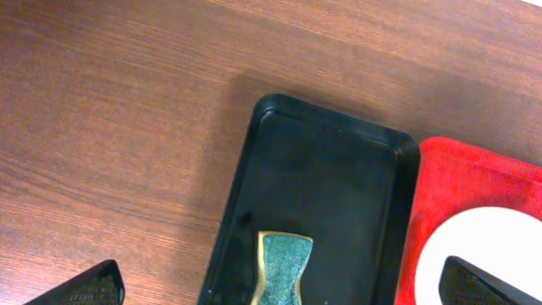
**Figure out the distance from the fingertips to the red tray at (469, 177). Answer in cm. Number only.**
37.9

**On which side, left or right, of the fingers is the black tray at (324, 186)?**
right

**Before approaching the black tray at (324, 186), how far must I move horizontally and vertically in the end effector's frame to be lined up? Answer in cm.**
4.6 right / 11.4 down

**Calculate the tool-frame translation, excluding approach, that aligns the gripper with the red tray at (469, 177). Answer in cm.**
22.9 right / 11.9 down

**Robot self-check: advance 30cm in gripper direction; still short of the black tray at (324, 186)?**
No.

